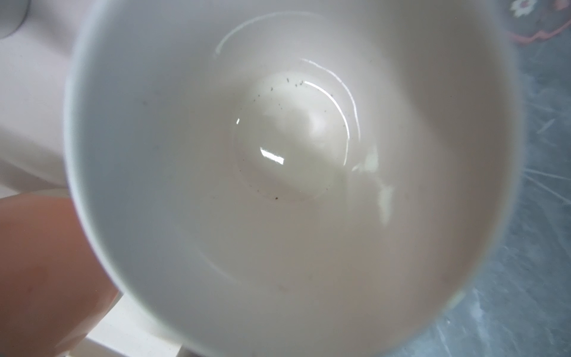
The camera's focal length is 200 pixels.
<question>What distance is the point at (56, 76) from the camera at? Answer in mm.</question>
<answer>133</answer>
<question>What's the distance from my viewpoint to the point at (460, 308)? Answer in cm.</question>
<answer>15.0</answer>
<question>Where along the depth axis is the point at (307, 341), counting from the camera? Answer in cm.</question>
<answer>6.0</answer>
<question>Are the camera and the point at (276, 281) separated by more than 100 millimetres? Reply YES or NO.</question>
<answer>NO</answer>
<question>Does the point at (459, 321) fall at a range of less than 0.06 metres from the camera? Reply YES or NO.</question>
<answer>NO</answer>
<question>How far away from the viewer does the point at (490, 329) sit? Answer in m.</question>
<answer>0.152</answer>
